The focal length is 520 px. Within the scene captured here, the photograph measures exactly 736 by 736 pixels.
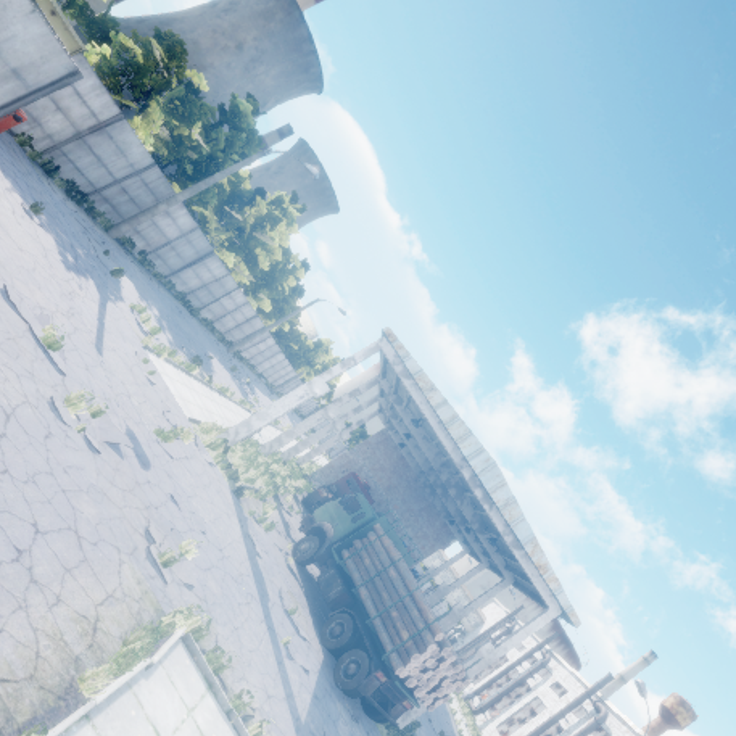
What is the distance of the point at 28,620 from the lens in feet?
20.2

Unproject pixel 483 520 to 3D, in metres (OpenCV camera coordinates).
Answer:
(6.35, 8.41, 26.84)

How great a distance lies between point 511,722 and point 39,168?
56.1 metres

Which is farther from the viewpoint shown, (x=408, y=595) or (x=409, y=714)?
(x=409, y=714)

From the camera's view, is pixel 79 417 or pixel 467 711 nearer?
pixel 79 417

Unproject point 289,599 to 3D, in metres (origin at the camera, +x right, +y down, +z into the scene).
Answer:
(-2.53, 7.57, 16.27)

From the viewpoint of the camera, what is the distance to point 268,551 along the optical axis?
17313 millimetres

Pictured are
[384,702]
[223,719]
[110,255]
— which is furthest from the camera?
[110,255]

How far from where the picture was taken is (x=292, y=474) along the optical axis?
32776 mm

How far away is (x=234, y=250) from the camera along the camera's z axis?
1475 inches

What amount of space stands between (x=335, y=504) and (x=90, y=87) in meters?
18.2

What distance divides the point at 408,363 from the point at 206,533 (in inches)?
427

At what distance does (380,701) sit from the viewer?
52.2 feet

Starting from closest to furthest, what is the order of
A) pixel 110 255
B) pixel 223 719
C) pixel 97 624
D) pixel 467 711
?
pixel 97 624, pixel 223 719, pixel 110 255, pixel 467 711

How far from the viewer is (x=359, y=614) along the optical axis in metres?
17.5

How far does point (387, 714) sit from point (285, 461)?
790 inches

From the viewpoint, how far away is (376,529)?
19272 millimetres

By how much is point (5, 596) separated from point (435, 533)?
36.6 m

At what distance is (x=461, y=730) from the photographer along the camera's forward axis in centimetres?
3408

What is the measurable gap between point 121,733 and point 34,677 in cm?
138

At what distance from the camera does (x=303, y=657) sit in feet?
46.0

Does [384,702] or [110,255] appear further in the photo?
[110,255]

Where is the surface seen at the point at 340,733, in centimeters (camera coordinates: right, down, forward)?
(-73, 979, 1289)
